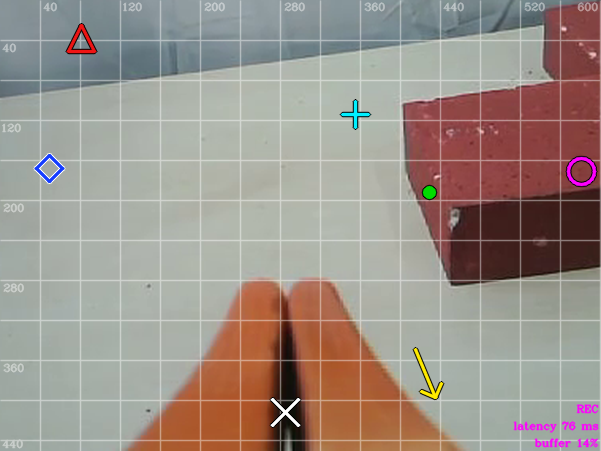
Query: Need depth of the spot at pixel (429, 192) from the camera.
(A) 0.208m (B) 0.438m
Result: (B) 0.438m
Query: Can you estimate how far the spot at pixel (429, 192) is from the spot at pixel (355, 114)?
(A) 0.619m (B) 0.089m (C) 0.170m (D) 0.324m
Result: (C) 0.170m
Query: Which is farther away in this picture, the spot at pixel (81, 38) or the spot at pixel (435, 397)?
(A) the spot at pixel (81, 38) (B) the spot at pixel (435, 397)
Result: (A) the spot at pixel (81, 38)
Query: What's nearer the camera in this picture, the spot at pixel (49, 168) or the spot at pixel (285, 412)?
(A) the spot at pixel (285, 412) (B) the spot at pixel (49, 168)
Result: (A) the spot at pixel (285, 412)
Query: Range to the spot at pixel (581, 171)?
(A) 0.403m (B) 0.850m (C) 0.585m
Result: (A) 0.403m
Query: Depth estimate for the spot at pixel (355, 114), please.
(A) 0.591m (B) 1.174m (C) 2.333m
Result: (A) 0.591m
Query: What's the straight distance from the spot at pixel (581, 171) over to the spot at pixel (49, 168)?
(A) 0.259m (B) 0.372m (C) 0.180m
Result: (B) 0.372m
